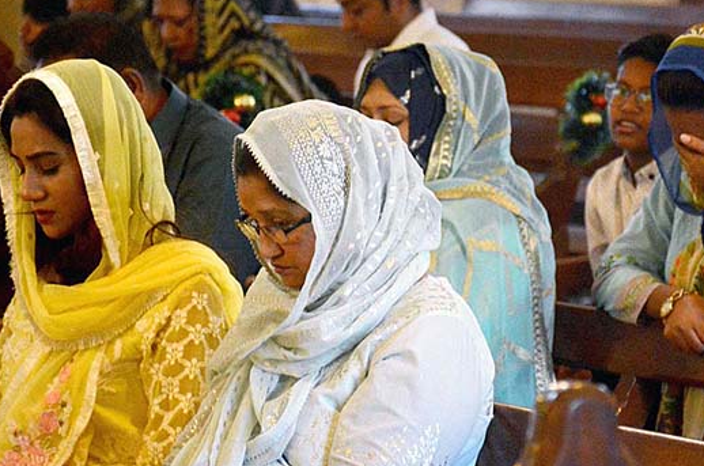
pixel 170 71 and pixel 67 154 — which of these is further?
pixel 170 71

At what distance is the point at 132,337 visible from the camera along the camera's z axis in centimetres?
268

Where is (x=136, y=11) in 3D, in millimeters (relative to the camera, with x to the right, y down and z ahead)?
(-698, -718, 5238)

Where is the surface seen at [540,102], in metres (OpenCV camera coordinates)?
(0.74, -0.52, 6.33)

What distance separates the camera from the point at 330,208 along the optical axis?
233 centimetres

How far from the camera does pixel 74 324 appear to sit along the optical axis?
8.95 feet

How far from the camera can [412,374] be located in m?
2.26

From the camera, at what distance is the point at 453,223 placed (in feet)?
10.9

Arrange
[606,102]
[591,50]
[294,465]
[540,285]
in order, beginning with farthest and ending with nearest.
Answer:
[591,50] > [606,102] > [540,285] > [294,465]

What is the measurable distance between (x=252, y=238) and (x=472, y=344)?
14.3 inches

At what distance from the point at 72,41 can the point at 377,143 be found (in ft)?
4.90

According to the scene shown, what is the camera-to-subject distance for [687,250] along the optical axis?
327 centimetres

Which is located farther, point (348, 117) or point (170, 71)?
point (170, 71)

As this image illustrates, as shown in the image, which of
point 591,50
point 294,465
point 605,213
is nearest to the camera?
point 294,465

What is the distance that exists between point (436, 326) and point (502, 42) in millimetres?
4811

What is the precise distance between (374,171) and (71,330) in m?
0.67

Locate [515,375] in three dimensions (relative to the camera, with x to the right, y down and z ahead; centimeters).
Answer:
(32, 28, 318)

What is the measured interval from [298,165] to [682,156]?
103 cm

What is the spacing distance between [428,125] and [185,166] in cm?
56

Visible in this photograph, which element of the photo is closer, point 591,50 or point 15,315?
point 15,315

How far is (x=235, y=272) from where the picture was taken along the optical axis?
11.7ft

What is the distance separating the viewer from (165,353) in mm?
2629

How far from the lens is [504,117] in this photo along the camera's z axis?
356 centimetres
